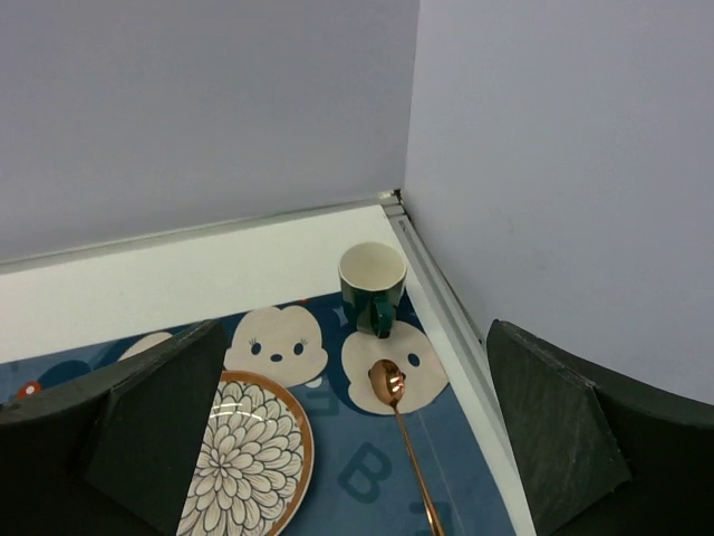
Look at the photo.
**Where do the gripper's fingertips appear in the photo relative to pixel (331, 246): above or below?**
The gripper's fingertips appear below pixel (331, 246) in the photo.

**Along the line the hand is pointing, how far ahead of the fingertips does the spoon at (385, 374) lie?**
Around 0.168m forward.

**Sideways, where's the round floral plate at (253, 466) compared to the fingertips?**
My estimate is 0.108m to the left.

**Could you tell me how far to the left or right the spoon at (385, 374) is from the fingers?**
For the spoon at (385, 374): 0.038m to the right.

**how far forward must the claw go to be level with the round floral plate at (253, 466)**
Roughly 0.064m ahead of the tips.

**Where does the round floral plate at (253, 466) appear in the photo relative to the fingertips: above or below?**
The round floral plate at (253, 466) appears below the fingertips in the photo.

